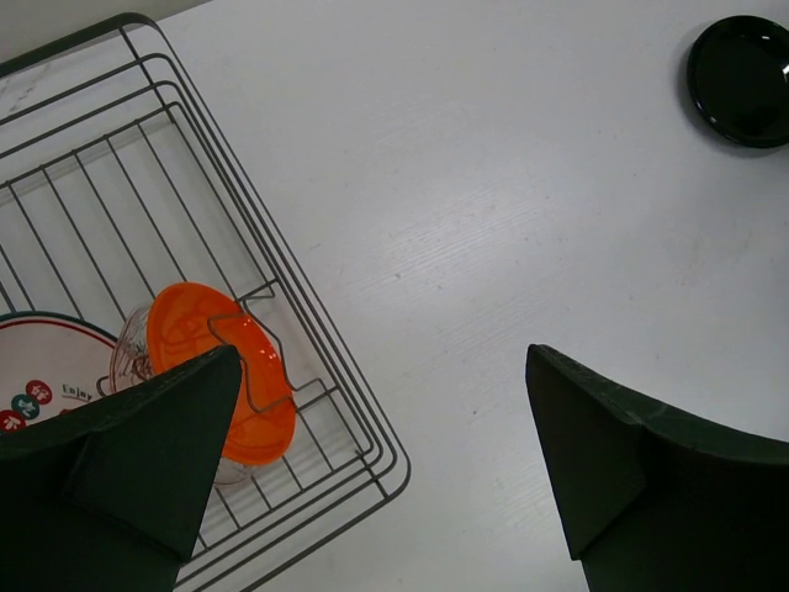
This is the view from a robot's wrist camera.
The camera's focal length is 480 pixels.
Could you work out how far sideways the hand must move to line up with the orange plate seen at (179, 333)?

14.2 centimetres to the left, roughly.

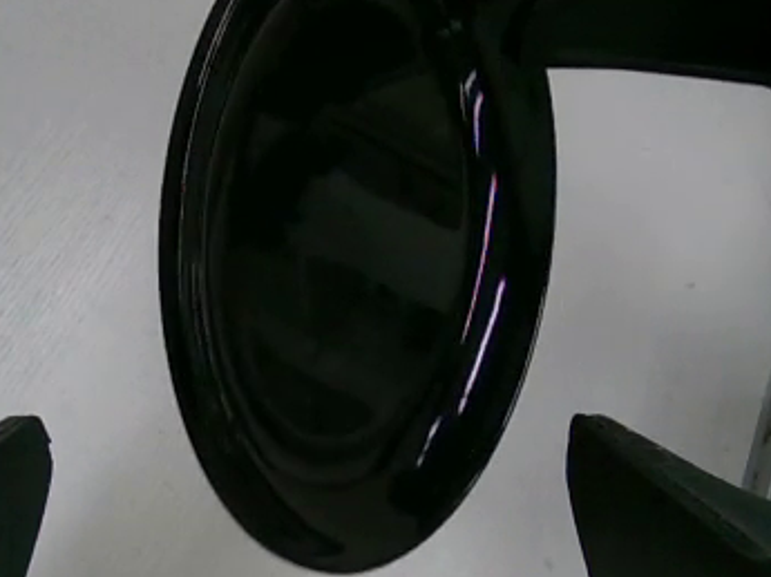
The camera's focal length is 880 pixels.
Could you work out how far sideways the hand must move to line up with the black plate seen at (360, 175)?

1.2 centimetres to the right, roughly.

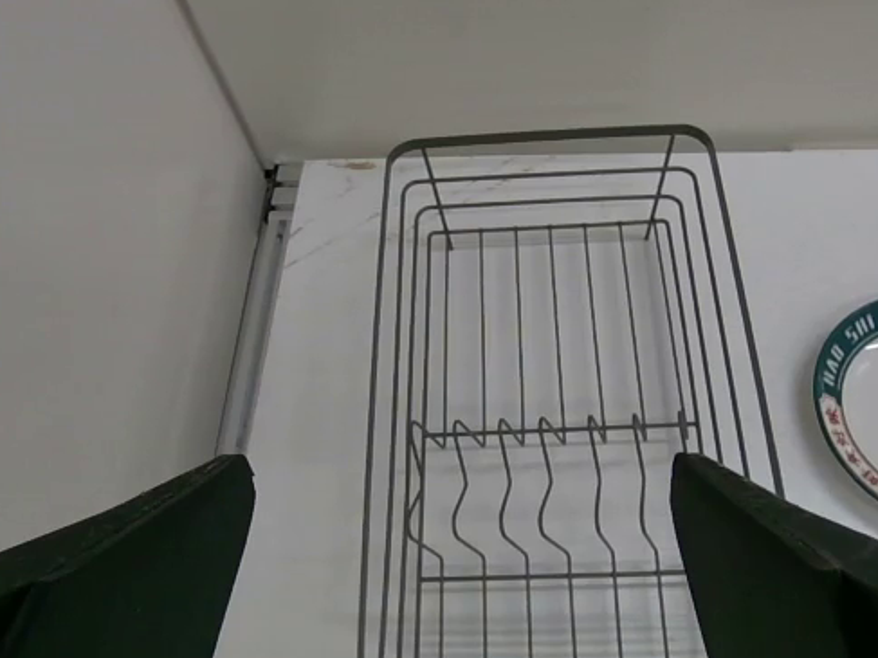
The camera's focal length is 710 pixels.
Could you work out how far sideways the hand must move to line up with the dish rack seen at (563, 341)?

7.3 centimetres to the right, roughly.

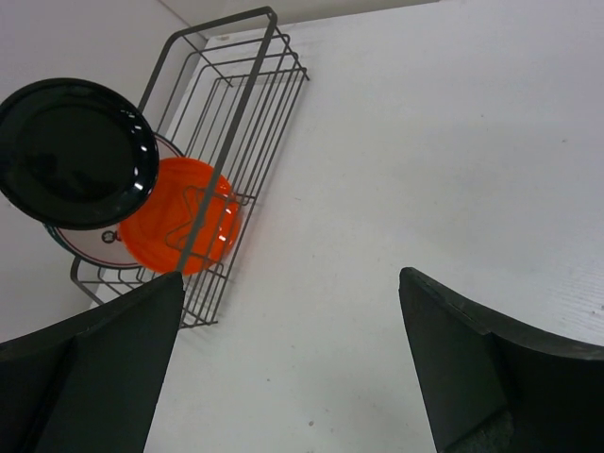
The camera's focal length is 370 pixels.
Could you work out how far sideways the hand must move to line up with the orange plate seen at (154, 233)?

17.6 centimetres to the left, roughly.

